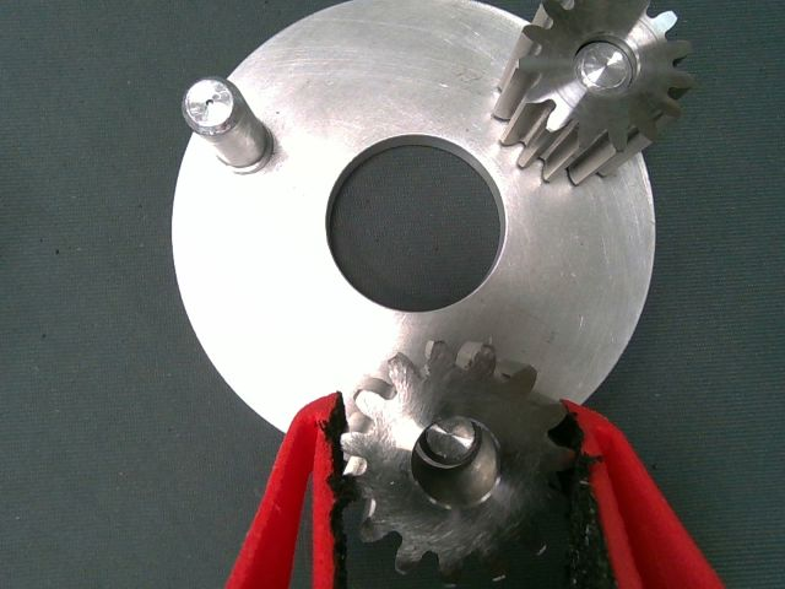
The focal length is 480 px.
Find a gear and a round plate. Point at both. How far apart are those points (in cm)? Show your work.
Gear: at (454, 454), depth ≈ 8.4 cm
Round plate: at (369, 76), depth ≈ 13.2 cm
Gap across the image ≈ 9.1 cm
Depth gap = 13.2 - 8.4 = 4.8 cm
Total distance = √(gap across the image² + depth gap²) = √(9.1² + 4.8²) = 10.3 cm
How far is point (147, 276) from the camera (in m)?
0.135
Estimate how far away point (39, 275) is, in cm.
13.4
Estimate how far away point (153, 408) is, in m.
0.132
